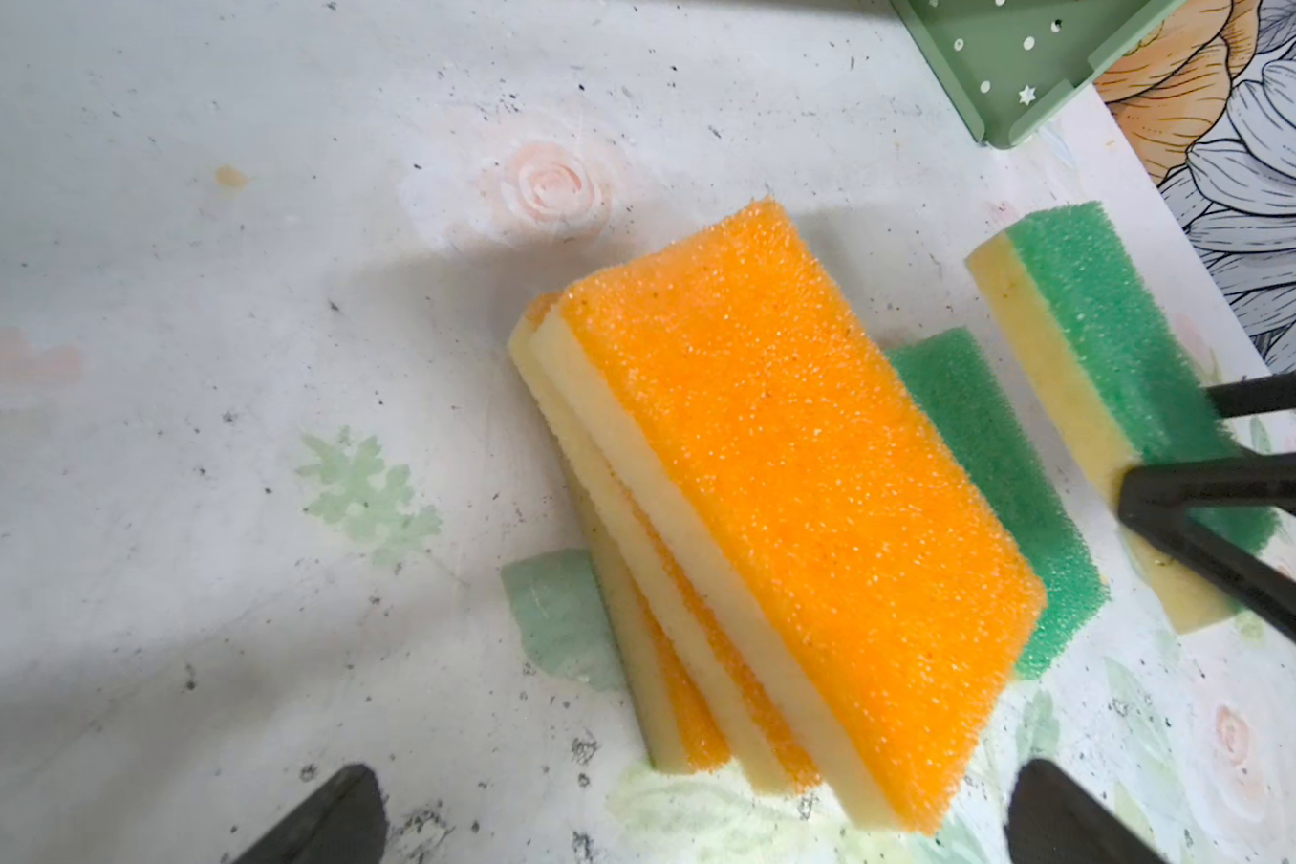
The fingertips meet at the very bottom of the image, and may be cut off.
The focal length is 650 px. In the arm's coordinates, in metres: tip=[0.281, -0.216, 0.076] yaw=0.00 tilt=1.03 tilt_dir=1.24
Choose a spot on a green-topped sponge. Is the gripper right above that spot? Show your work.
Green-topped sponge: pixel (943, 368)
Where the gripper would land: (552, 807)
Gap right in the picture: about 0.134 m
Gap up in the picture: about 0.139 m
Picture right, in the arm's axes = (cos(yaw), sin(yaw)) = (cos(0.00), sin(0.00)) = (1.000, 0.000)
Picture up, in the arm's axes = (-sin(yaw), cos(yaw)) = (0.000, 1.000)
Move = gap right * picture right + gap up * picture up = 0.134 * (1.000, 0.000) + 0.139 * (0.000, 1.000) = (0.134, 0.139) m
Target = tip + move = (0.281, -0.216) + (0.134, 0.139) = (0.415, -0.077) m
Distance to move = sqrt(0.134^2 + 0.139^2) = 0.193 m
Lined up (within 0.02 m)? 0.193 >= 0.02, so no
